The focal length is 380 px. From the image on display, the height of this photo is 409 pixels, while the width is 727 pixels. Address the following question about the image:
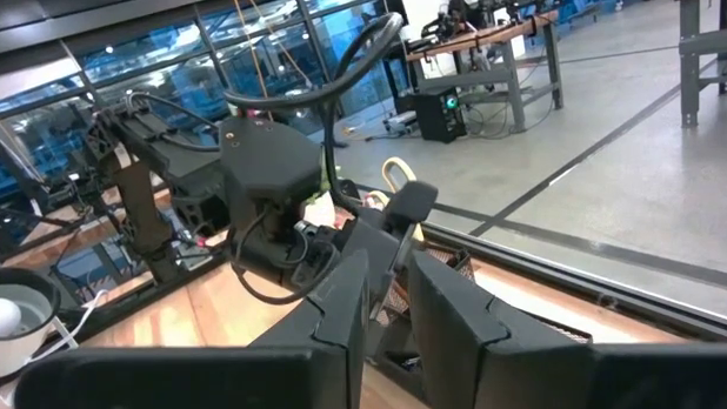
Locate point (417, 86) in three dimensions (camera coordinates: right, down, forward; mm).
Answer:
(547, -1209, 3919)

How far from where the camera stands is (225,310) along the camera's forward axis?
23.97 inches

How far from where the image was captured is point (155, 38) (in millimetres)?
4125

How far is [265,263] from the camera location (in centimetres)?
29.6

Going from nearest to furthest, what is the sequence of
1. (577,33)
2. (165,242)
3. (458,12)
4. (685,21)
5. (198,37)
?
(165,242) < (685,21) < (458,12) < (198,37) < (577,33)

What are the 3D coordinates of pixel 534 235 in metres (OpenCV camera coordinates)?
(0.852, 0.155, 1.916)

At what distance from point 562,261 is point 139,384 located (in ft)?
6.220

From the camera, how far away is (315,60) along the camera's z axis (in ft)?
15.788

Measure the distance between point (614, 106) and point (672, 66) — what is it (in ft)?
3.074

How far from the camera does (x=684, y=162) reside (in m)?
2.053

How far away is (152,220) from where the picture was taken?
2.066ft

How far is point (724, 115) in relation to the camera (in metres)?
2.350

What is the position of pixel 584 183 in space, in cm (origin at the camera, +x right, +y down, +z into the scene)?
(125.8, -11.7, 218.9)

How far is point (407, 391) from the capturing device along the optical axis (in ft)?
1.204

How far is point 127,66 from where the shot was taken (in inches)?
160.17

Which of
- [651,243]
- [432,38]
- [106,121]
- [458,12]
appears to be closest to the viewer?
[106,121]

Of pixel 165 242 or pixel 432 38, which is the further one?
pixel 432 38

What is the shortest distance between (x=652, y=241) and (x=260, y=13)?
4.447 m

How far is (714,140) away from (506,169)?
3.655 feet

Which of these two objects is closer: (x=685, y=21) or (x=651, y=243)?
(x=651, y=243)

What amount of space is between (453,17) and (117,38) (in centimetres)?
346.7

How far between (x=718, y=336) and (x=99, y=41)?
16.566 ft

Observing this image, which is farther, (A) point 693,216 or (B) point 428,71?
(B) point 428,71
